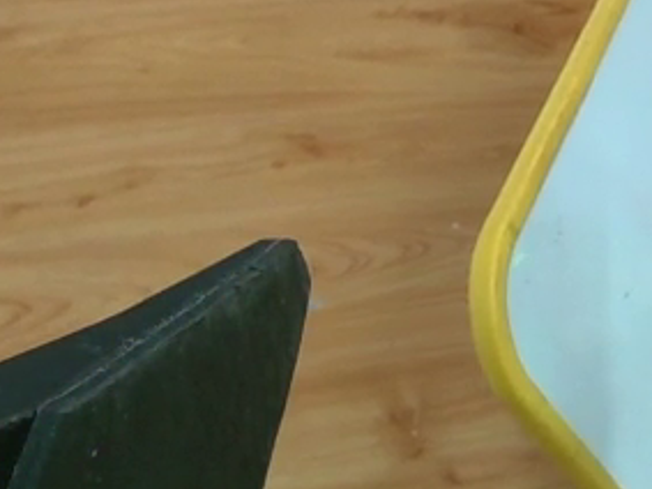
The spot at pixel column 330, row 185 is it farther from camera than the spot at pixel column 61, row 26?
no

How far away does the spot at pixel column 178, row 192 sit from the point where this was shot?
It's roughly 55.0cm from the lens.

Let me know the depth of the spot at pixel column 38, row 243.
Close to 53.5cm.

Tell me how far into the scene the spot at pixel column 199, row 74 sits, measured from the camera.
Close to 60.6cm.

Work out how far the spot at pixel column 107, row 224 is from the camera's viewpoint.
Close to 53.9cm.

